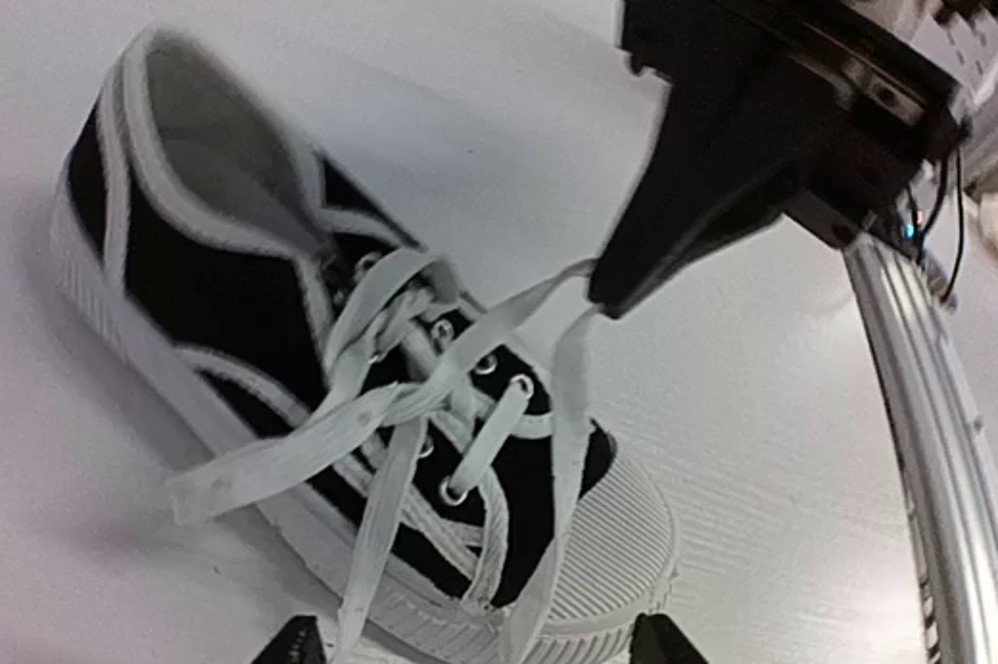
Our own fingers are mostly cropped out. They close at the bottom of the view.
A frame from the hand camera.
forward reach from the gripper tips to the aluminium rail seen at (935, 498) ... 182 millimetres
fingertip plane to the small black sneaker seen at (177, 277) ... 91 millimetres
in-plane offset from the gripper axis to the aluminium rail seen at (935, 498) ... 273 millimetres right, 151 millimetres down
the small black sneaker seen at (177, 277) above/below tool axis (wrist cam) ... 26 millimetres up
